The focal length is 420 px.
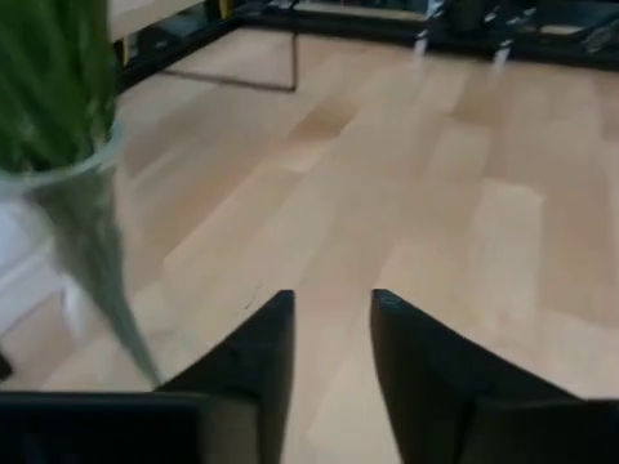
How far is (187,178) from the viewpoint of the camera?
371 millimetres

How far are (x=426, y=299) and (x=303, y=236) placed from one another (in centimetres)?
9.8

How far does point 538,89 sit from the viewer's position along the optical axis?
51.8 centimetres

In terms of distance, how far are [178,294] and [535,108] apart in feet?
1.425

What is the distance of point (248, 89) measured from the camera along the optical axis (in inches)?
20.39

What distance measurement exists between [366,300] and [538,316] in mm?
103

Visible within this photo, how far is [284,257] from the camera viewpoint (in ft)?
0.972

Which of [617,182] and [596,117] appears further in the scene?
[596,117]

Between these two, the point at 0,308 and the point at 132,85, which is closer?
the point at 0,308

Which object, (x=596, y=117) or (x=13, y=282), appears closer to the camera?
(x=13, y=282)

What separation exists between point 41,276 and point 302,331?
0.187 metres

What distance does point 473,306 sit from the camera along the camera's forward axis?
0.267 m

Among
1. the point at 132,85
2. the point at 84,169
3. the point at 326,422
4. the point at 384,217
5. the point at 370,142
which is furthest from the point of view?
the point at 132,85

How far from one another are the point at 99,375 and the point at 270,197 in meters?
0.187

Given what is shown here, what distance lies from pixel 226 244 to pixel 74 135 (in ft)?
0.616

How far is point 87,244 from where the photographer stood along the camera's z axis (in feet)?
0.485

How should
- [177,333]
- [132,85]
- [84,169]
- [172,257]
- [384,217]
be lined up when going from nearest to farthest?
[84,169], [177,333], [172,257], [384,217], [132,85]

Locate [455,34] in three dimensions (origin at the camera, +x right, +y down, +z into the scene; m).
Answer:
(0.204, -0.278, 0.599)

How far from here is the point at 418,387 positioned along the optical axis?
7.4cm

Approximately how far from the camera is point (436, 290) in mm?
276

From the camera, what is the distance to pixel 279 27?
695 mm

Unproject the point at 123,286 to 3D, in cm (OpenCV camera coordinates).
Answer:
(-7.8, 2.3, 17.0)

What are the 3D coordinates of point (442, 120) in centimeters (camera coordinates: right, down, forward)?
(14.2, -11.9, 45.7)
